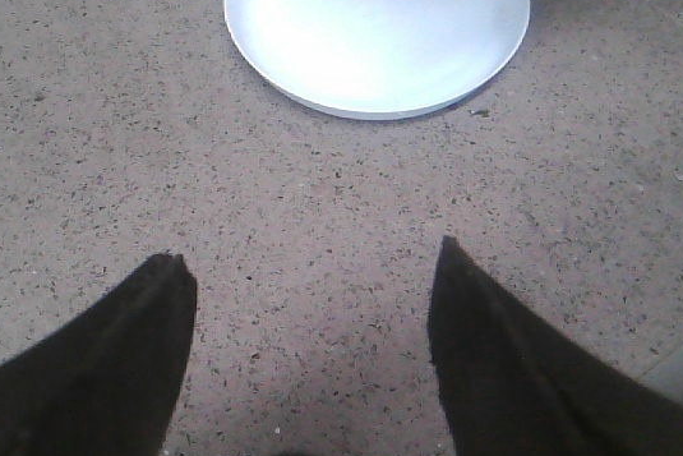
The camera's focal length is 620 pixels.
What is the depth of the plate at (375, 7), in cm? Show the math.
Real size: about 18.0 cm
Edge pixels: (225, 8), (529, 8)
Apparent size = 529 - 225 = 304 px
Depth = focal length * real size / apparent size = 620 * 18.0 / 304 = 36.7 cm
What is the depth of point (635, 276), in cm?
29.9
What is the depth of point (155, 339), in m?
0.100
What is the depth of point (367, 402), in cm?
27.2
